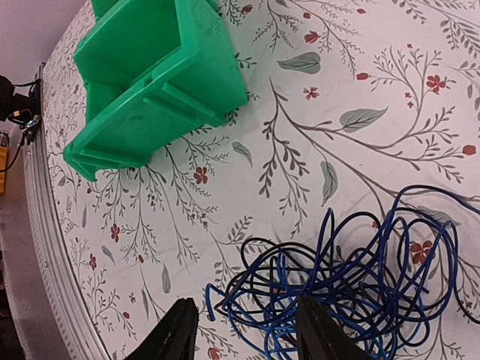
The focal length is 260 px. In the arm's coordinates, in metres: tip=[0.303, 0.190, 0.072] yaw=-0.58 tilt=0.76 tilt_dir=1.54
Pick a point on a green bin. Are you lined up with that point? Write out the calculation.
Green bin: at (167, 40)
Going straight down, the gripper lands at: (289, 279)
Error right in the picture ≈ -0.097 m
Error up in the picture ≈ 0.205 m
Picture right, in the arm's axes = (cos(yaw), sin(yaw)) = (cos(-0.58), sin(-0.58)) = (0.836, -0.548)
Picture up, in the arm's axes = (-sin(yaw), cos(yaw)) = (0.548, 0.836)
Move = error right * picture right + error up * picture up = -0.097 * (0.836, -0.548) + 0.205 * (0.548, 0.836) = (0.031, 0.225) m
Target = tip + move = (0.303, 0.190) + (0.031, 0.225) = (0.334, 0.415) m
Distance to move = sqrt(0.031^2 + 0.225^2) = 0.227 m
Lined up (within 0.02 m)? 0.227 >= 0.02, so no
